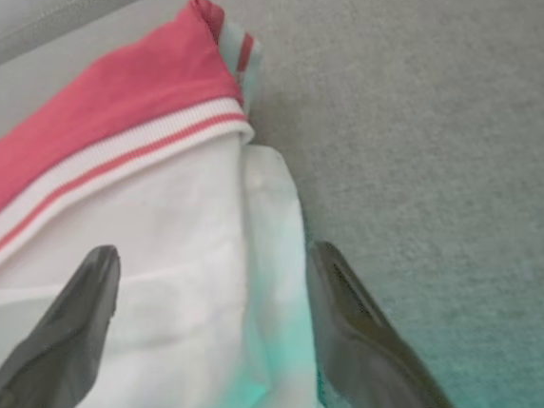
Input: Can you tell if the point at [82, 344] is closer to the camera than the point at [492, 172]? Return a boolean.
Output: True
Input: Can you tell if the point at [536, 396] is closer to the camera than the point at [383, 238]? Return a boolean.
Output: True
Input: Can you tell if the point at [399, 42] is closer to the camera than the point at [344, 146]? Return a boolean.
Output: False
